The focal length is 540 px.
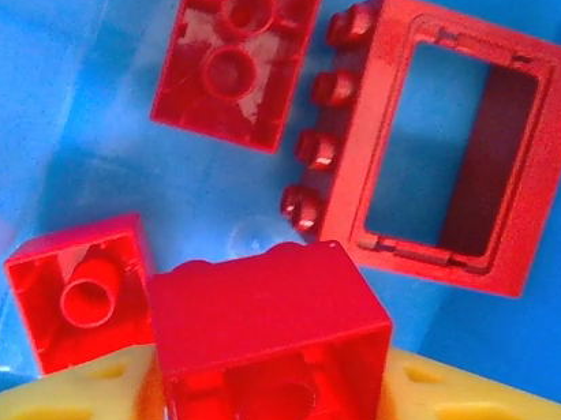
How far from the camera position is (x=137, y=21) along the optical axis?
0.14 meters

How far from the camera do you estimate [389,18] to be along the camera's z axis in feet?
0.40

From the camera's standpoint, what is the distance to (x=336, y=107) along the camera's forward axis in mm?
136

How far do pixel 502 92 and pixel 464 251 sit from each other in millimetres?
45

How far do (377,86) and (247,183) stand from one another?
0.159ft

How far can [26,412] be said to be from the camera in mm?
70

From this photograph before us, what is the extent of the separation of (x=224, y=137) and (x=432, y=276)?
6.3 centimetres

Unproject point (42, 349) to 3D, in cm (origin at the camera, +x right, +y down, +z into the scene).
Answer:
(-5.8, 3.4, 13.0)

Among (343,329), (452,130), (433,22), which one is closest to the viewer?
(343,329)

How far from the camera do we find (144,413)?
0.256 feet

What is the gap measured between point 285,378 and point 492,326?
0.09m

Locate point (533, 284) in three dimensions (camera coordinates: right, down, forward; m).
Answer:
(0.065, 0.019, 0.141)

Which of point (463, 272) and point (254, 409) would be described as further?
point (463, 272)

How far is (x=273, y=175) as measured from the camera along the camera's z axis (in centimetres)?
15.5

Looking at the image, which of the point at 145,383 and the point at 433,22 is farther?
the point at 433,22

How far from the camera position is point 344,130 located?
0.417ft

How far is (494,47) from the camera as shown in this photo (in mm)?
129

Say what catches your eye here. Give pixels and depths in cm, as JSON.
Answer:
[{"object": "small red brick", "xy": [79, 291], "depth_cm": 12.9}, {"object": "long red brick", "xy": [250, 0], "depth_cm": 12.5}]
